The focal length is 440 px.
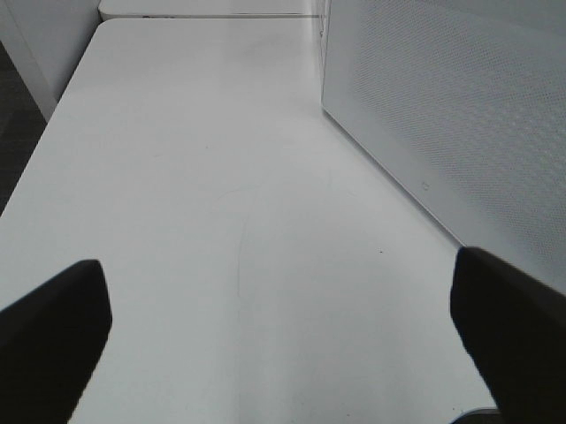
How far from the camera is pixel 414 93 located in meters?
0.397

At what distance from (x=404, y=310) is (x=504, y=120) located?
17.7cm

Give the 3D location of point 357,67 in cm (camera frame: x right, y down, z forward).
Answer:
(8.2, -13.4, 46.8)

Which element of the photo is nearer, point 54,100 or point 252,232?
point 252,232

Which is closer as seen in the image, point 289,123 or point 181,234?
point 181,234

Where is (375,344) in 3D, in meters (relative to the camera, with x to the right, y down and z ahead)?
(0.078, 0.126, 0.365)

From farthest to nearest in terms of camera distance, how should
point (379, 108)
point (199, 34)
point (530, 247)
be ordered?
point (199, 34)
point (379, 108)
point (530, 247)

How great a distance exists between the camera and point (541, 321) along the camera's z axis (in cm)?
8.5

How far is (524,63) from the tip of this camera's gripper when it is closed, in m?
0.259

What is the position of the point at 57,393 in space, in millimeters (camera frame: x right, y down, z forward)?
(-49, 44, 97)

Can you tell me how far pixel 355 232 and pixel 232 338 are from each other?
160mm

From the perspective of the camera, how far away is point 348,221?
1.480 ft

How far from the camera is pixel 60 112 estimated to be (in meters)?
0.582

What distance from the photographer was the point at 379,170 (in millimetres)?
498

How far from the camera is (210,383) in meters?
0.346

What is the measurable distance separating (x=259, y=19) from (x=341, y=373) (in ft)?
1.935

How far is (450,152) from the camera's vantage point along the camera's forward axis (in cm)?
38.3

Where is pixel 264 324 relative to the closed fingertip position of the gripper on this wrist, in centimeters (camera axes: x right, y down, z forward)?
(-1.4, 8.2, 25.7)

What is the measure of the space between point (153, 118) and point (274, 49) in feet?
0.738

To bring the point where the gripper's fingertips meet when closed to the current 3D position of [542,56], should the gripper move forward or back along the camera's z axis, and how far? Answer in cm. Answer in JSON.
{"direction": "forward", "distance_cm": 15.5}

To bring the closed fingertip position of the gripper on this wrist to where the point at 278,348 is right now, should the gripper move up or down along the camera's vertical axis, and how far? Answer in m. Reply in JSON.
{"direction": "down", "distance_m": 0.098}

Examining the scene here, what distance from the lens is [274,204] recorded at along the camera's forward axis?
0.468 metres

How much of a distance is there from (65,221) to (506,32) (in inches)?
17.00

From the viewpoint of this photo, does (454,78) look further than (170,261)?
No

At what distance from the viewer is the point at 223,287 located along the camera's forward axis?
0.403 m

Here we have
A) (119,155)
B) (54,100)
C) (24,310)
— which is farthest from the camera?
(54,100)

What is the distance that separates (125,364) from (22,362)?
0.994 feet
